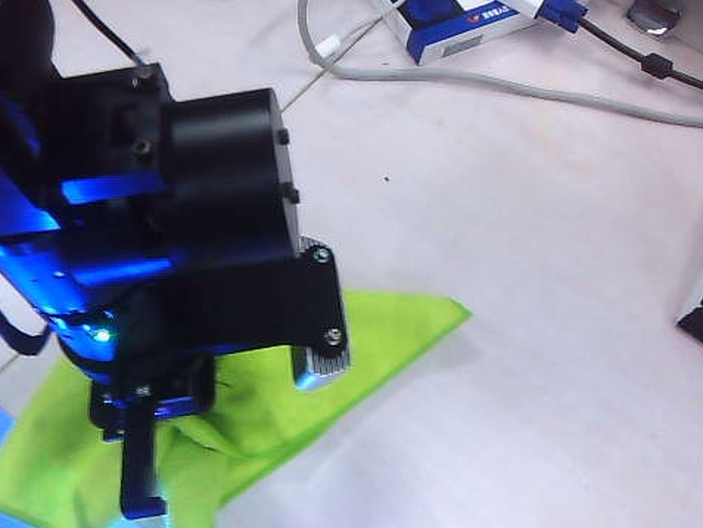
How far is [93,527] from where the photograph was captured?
0.34 meters

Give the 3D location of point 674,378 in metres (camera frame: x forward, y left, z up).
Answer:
(0.463, -0.217, -0.077)

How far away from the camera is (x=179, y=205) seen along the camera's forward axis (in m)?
0.21

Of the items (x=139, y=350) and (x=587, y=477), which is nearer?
(x=139, y=350)

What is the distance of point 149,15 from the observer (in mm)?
548

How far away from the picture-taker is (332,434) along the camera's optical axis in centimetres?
40.5

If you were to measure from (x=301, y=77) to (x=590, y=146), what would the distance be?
0.781 ft

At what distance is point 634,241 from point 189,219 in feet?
1.32

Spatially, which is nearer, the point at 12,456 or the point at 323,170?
the point at 12,456

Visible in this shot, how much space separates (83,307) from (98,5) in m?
0.39

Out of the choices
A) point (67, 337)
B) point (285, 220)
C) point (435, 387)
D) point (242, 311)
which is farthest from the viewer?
point (435, 387)

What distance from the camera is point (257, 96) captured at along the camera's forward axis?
0.702ft

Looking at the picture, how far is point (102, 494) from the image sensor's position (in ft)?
1.10

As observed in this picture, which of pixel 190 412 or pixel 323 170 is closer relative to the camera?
pixel 190 412

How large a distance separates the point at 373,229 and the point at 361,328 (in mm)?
87

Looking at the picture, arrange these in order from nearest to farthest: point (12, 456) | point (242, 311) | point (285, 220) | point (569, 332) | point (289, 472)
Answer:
point (285, 220) < point (242, 311) < point (12, 456) < point (289, 472) < point (569, 332)

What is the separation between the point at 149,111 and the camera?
0.20 m

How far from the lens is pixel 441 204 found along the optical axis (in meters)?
0.50

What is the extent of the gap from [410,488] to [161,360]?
0.18 m

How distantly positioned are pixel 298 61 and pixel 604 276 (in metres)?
0.29

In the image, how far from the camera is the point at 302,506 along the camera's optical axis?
0.38 meters

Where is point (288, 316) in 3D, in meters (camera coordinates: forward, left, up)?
(0.302, 0.029, -0.024)

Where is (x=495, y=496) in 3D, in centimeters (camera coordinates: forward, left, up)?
(40.3, -8.6, -13.9)
